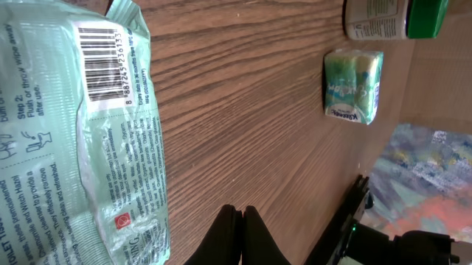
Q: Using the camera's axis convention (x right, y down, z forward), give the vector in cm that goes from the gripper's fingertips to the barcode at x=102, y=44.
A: [-4.4, -6.3, -1.6]
